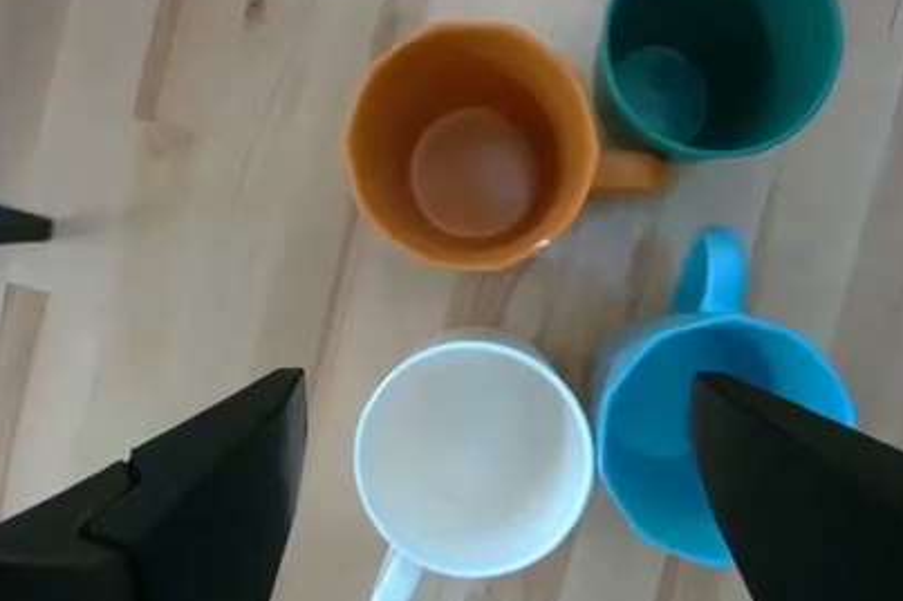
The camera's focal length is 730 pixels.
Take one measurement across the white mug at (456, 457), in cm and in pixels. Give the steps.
Physical size ≈ 8.4 cm
Edge pixels: (416, 354), (502, 575)
Size in pixels = sqrt((502 - 416)^2 + (575 - 354)^2) = 237 px
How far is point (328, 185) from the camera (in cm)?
35.2
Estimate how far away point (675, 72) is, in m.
0.338
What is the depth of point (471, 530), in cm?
28.0
